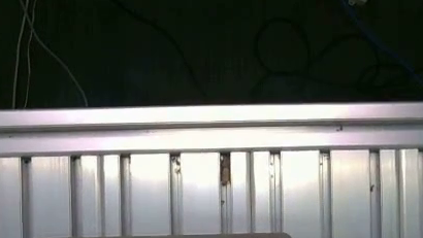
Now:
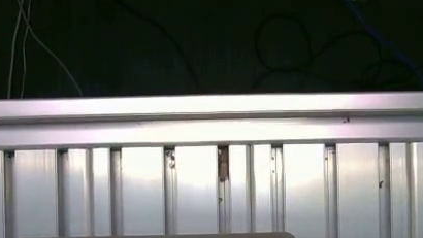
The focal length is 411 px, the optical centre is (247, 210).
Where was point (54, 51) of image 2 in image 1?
[58, 54]
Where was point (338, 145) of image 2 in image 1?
[332, 152]
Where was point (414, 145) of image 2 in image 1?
[403, 152]
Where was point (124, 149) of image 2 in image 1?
[132, 156]
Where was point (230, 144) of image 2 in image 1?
[231, 151]
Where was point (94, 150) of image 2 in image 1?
[105, 157]
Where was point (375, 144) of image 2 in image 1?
[366, 151]
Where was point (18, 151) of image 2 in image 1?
[34, 158]
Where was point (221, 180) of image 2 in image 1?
[223, 184]
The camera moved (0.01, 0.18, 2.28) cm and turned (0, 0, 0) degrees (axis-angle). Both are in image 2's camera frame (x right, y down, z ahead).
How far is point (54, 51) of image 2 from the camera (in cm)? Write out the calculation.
Same point in image 1: (58, 54)
Lens distortion: small
Without the rotation = (58, 54) rotated by (0, 0, 0) degrees = (58, 54)
Parallax in x = 58 - 54 = 4 px, too small to triangulate
Depth by eye ~ 111.5 cm
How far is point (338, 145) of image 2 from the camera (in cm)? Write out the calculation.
Same point in image 1: (332, 152)
Lens distortion: small
Without the rotation = (332, 152) rotated by (0, 0, 0) degrees = (332, 152)
Parallax in y = 152 - 145 = 7 px, too small to triangulate
Depth by eye ~ 30.3 cm
